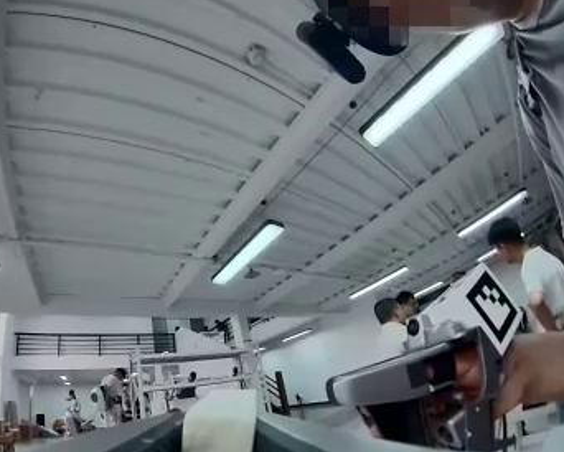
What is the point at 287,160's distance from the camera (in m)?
2.077

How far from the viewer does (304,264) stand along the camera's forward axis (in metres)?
4.068

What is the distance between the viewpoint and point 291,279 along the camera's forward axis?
424.5 centimetres

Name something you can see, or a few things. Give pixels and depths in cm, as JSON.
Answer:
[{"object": "ribbed ceiling", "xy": [99, 88], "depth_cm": 120.4}]

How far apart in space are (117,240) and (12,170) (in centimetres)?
123.4

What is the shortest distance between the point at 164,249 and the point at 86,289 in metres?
1.446

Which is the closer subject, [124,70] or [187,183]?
[124,70]

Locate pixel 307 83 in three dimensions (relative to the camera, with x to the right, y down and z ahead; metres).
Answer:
(0.208, -0.973, 1.739)

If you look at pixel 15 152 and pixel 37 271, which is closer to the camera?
pixel 15 152

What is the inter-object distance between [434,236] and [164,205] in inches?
181.12

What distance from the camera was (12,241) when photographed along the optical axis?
1365mm

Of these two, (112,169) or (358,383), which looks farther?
(112,169)

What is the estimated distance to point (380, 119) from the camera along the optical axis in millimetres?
1702

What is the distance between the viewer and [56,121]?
1.185 metres

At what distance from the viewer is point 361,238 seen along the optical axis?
367.6 centimetres

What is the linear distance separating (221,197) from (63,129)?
4.629 ft

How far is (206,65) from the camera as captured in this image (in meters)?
1.404

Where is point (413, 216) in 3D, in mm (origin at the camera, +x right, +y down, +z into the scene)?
(1927, -191, 3784)
